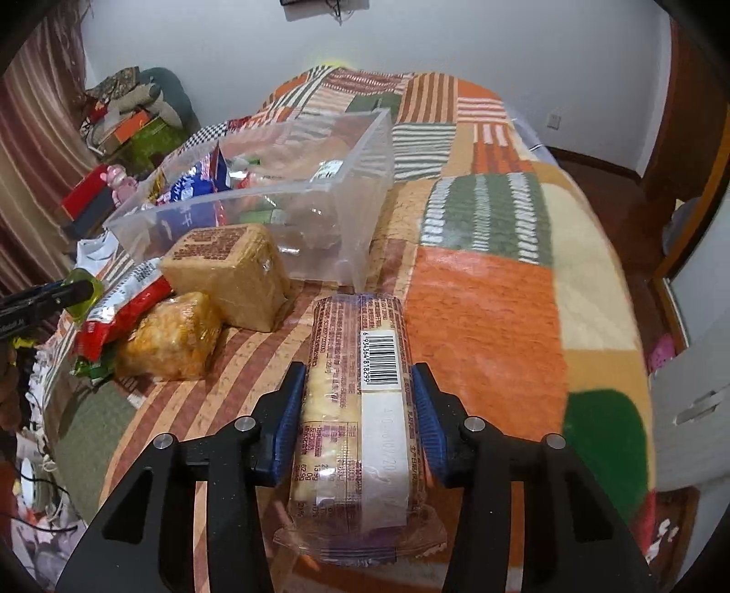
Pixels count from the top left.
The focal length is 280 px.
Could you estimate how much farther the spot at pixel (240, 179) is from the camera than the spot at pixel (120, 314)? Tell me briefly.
3.8 in.
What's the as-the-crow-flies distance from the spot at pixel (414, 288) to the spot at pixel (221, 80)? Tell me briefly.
Approximately 69.5 in.
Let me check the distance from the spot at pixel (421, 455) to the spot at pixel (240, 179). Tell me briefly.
roughly 9.8 in
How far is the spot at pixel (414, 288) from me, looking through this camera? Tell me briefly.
7.0 in or so.
